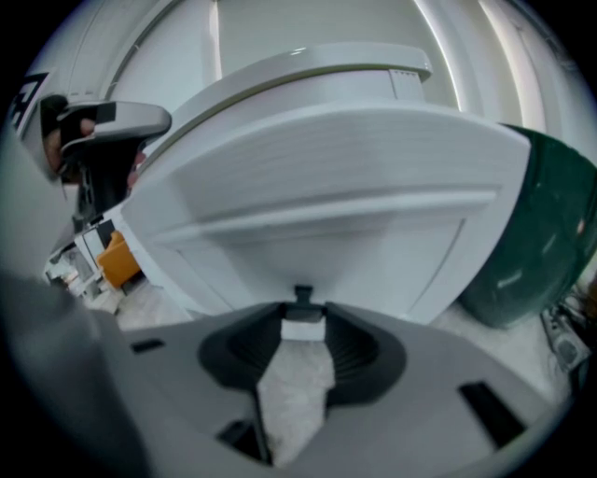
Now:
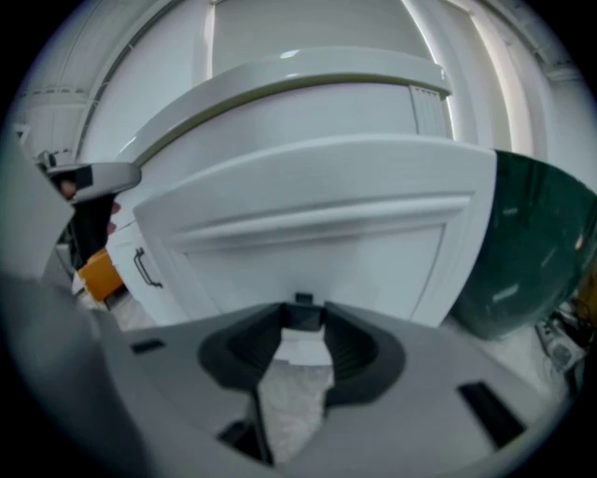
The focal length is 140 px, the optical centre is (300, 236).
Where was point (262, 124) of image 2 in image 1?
[271, 109]
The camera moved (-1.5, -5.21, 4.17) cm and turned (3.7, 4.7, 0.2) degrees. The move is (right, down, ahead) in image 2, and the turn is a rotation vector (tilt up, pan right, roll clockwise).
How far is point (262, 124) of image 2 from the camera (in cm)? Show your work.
In image 1: (271, 109)
Lens distortion: too large to triangulate
Depth: about 14.5 cm
